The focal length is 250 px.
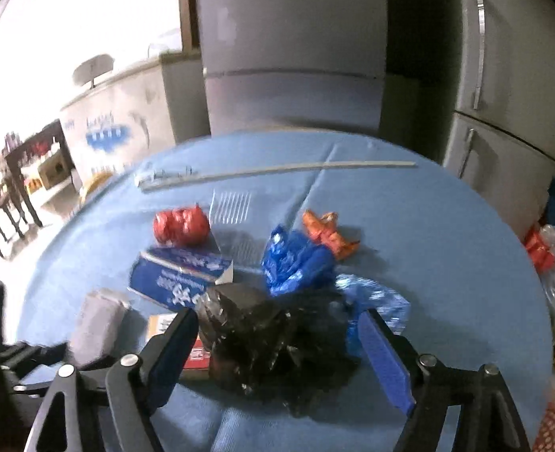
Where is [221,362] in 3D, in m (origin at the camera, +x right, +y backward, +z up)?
(-0.033, -0.127, -0.081)

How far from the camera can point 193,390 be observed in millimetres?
158

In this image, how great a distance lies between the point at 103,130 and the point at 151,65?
21.32 inches

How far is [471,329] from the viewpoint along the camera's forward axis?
0.585 feet

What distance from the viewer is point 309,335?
5.65 inches

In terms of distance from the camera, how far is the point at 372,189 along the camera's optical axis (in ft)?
1.262

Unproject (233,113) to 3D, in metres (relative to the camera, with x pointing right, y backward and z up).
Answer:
(-0.144, -0.753, 0.378)

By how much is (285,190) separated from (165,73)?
2.761 ft

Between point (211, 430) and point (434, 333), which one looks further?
point (434, 333)

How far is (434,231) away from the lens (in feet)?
0.981

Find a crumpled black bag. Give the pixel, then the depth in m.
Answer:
[272,345], 0.131 m

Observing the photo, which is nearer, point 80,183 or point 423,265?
point 423,265

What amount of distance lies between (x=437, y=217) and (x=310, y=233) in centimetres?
21.8

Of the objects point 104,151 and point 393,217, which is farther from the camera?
point 104,151

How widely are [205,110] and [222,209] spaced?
0.950 m

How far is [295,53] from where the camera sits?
569mm

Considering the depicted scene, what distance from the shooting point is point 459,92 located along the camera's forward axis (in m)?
0.499

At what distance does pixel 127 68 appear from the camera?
2.545 ft
